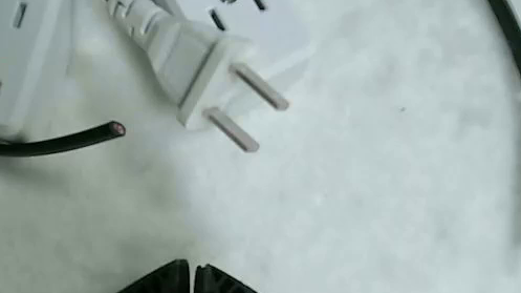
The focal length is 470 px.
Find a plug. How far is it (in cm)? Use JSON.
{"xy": [203, 71], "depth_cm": 11.8}
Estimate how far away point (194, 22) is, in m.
0.122
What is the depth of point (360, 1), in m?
0.141
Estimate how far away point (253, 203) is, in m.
0.135
